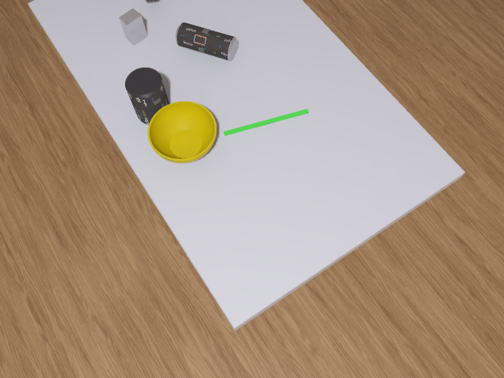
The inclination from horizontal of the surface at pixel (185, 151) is 0 degrees.
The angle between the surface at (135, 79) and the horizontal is 0 degrees.
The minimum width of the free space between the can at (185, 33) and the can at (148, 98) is 5 inches.
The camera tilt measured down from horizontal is 65 degrees.
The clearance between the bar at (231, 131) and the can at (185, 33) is 7 inches.
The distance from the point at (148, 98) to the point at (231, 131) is 7 inches.
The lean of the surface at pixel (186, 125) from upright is 45 degrees.
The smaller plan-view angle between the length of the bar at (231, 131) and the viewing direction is 76 degrees.
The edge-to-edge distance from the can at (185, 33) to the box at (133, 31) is 3 inches.
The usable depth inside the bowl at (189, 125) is 2 inches.
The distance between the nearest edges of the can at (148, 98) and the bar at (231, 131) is 5 inches.
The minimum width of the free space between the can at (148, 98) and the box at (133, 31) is 6 inches.
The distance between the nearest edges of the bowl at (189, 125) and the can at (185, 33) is 6 inches.
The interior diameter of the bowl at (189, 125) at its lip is 5 inches.
